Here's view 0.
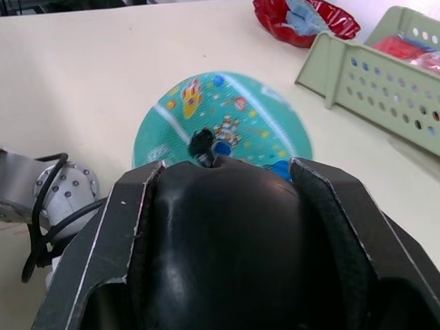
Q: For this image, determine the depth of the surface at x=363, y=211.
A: Around 6.8 centimetres
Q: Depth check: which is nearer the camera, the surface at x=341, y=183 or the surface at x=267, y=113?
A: The surface at x=341, y=183
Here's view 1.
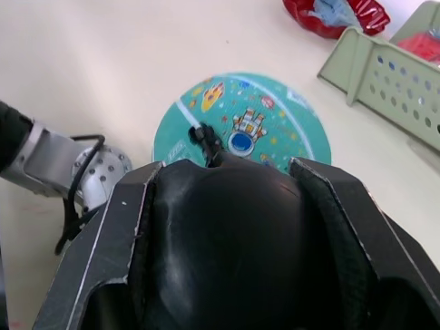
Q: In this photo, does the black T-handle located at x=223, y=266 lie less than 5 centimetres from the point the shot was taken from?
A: No
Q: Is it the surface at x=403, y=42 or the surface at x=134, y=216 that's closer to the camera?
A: The surface at x=134, y=216
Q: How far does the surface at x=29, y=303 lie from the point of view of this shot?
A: Around 30.5 centimetres
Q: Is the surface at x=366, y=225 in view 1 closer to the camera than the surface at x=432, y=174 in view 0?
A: Yes
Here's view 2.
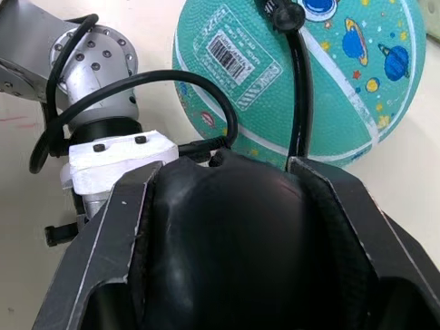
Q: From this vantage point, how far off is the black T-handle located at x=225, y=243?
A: Around 6.7 centimetres
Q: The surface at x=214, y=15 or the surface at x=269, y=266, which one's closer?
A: The surface at x=269, y=266
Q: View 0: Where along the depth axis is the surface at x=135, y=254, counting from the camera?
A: Around 6.2 centimetres
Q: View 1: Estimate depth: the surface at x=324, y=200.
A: Around 7.5 centimetres
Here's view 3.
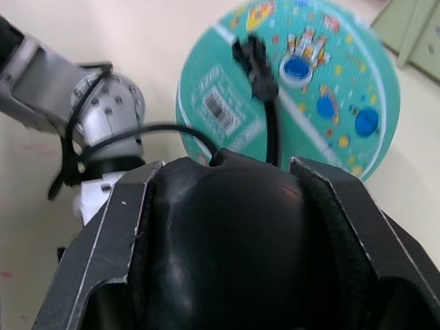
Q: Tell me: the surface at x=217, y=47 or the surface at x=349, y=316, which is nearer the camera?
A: The surface at x=349, y=316
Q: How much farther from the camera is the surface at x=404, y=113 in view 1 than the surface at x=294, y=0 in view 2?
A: 34.1 centimetres
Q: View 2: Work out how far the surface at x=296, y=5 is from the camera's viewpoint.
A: Around 17.0 centimetres
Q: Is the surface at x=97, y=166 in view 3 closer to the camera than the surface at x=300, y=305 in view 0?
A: No
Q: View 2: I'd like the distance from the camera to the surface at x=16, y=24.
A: Around 21.1 centimetres
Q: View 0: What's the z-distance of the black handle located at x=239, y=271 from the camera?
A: Around 6.6 centimetres
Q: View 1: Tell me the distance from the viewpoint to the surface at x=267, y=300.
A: Around 6.4 centimetres
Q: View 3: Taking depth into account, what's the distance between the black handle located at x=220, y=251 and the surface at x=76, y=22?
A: Around 45.7 centimetres
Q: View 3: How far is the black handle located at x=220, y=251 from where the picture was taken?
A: Around 6.6 centimetres
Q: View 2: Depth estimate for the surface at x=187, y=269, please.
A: Around 6.4 centimetres
